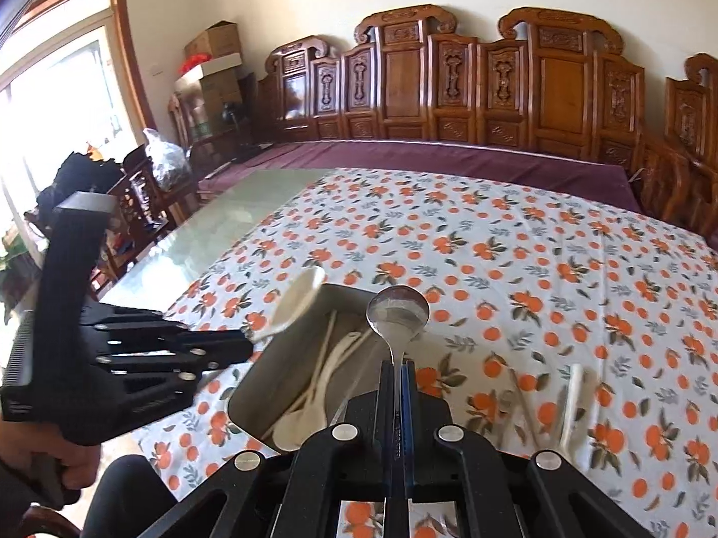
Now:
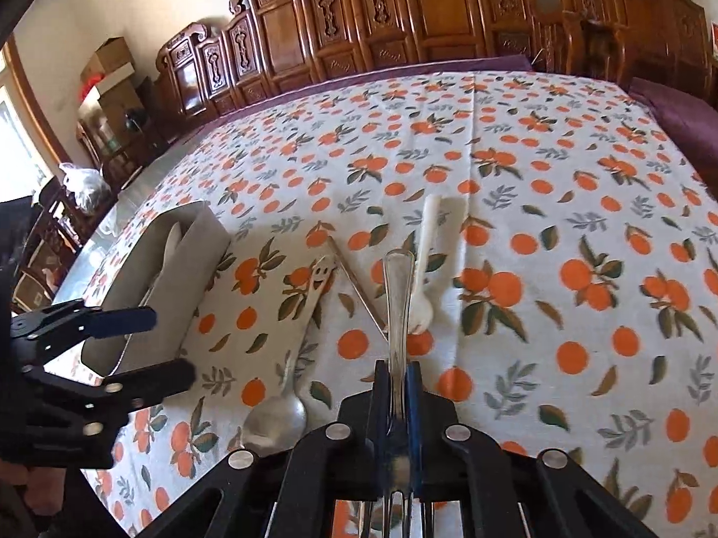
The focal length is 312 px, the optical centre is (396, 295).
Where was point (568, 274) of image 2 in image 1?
[649, 435]
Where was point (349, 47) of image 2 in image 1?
[466, 114]
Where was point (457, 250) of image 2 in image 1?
[592, 407]
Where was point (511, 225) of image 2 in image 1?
[625, 393]
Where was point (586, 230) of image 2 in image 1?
[665, 403]
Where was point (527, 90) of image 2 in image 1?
[640, 242]
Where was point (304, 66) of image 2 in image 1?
[418, 119]
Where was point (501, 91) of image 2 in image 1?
[621, 238]
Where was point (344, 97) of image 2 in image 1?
[484, 194]
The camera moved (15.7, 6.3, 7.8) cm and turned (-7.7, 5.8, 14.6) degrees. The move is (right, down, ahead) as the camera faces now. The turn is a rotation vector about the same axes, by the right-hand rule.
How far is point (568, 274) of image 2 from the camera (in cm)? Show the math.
Same point in image 1: (649, 435)
Lens distortion: too large to triangulate
Depth by eye ~ 19.4 cm
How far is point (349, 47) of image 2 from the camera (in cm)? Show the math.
Same point in image 1: (466, 114)
Lens distortion: too large to triangulate
Depth by eye ~ 96.5 cm
